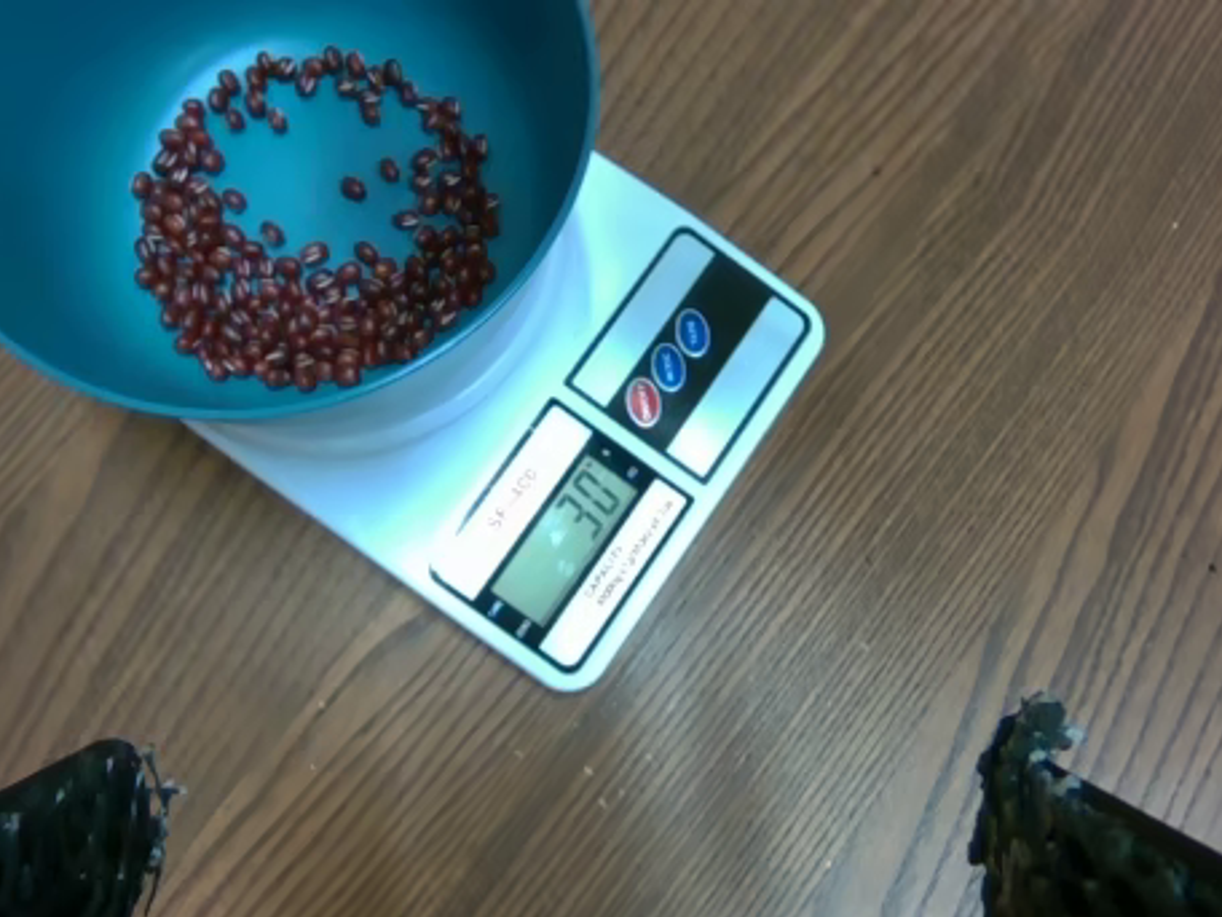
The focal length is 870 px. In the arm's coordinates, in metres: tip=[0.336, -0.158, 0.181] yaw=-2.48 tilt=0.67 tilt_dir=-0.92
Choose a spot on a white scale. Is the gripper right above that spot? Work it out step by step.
White scale: pixel (529, 470)
Where the gripper would land: (569, 714)
Offset right in the image ≈ -0.013 m
Offset up in the image ≈ 0.075 m
Image right, in the arm's axes = (cos(yaw), sin(yaw)) = (cos(-2.48), sin(-2.48)) = (-0.789, -0.614)
Image up, in the arm's axes = (-sin(yaw), cos(yaw)) = (0.614, -0.789)
Move = offset right × image right + offset up × image up = -0.013 × (-0.789, -0.614) + 0.075 × (0.614, -0.789) = (0.056, -0.051) m
Target = tip + move = (0.336, -0.158) + (0.056, -0.051) = (0.392, -0.209) m
Distance to move = √(0.056² + (-0.051)²) = 0.076 m
Lined up (within 0.02 m)? 0.076 ≥ 0.02, so no
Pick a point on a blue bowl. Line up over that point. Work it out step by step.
Blue bowl: pixel (41, 92)
Where the gripper would land: (569, 714)
Offset right in the image ≈ -0.146 m
Offset up in the image ≈ 0.168 m
Image right, in the arm's axes = (cos(yaw), sin(yaw)) = (cos(-2.48), sin(-2.48)) = (-0.789, -0.614)
Image up, in the arm's axes = (-sin(yaw), cos(yaw)) = (0.614, -0.789)
Move = offset right × image right + offset up × image up = -0.146 × (-0.789, -0.614) + 0.168 × (0.614, -0.789) = (0.218, -0.043) m
Target = tip + move = (0.336, -0.158) + (0.218, -0.043) = (0.554, -0.201) m
Distance to move = √(0.218² + (-0.043)²) = 0.222 m
Lined up before moving (within 0.02 m)? 0.222 ≥ 0.02, so no
